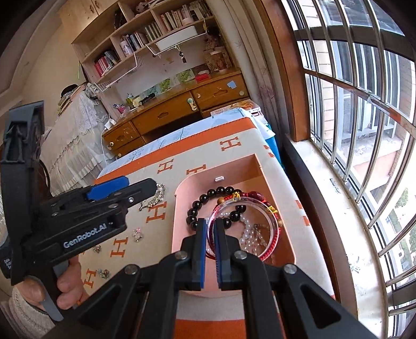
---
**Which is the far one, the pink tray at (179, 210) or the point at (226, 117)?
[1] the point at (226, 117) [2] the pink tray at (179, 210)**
[1]

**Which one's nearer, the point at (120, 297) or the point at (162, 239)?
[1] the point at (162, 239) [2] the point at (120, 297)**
[2]

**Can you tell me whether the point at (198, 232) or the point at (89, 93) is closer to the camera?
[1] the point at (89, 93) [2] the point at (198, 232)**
[2]

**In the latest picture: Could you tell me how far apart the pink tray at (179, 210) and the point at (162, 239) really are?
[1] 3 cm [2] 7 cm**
[2]

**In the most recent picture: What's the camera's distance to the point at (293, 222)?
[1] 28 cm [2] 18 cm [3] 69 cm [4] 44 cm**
[2]

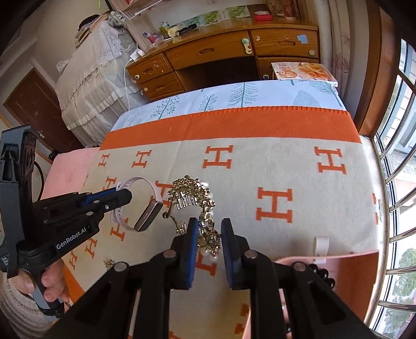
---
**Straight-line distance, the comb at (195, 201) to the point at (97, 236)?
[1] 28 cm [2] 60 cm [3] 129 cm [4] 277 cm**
[1]

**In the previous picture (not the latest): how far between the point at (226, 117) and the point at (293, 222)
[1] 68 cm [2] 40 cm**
[2]

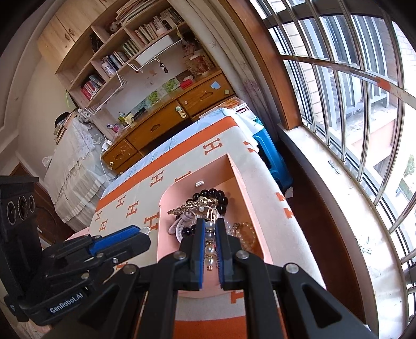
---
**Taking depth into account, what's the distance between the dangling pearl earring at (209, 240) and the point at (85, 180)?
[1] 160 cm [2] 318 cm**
[1]

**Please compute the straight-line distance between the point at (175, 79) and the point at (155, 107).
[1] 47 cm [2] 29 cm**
[1]

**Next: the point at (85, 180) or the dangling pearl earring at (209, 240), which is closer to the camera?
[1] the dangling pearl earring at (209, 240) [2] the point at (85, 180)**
[1]

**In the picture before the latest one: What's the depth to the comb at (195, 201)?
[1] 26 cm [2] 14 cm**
[2]

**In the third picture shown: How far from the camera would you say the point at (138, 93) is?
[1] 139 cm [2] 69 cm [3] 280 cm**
[1]

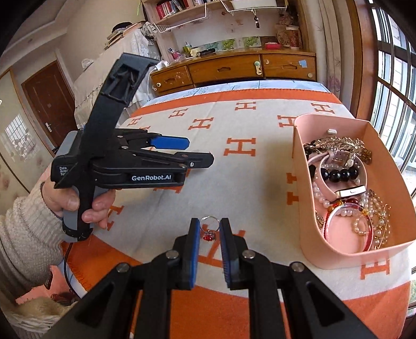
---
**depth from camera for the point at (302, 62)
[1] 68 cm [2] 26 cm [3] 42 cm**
[1]

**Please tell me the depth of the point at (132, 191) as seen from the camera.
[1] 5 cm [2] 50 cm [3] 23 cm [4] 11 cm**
[3]

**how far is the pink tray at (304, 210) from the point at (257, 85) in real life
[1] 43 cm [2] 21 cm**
[1]

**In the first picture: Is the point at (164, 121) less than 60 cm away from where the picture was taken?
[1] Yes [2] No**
[2]

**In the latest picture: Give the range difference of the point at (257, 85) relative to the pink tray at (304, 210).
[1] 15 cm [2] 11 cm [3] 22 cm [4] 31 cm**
[4]

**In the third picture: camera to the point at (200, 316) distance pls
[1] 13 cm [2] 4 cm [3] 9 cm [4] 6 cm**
[1]

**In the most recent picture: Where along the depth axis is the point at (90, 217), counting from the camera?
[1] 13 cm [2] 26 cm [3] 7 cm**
[1]

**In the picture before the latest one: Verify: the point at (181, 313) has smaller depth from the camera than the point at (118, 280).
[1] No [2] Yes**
[1]

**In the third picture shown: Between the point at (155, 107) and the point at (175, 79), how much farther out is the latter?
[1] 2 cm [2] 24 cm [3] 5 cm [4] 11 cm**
[2]

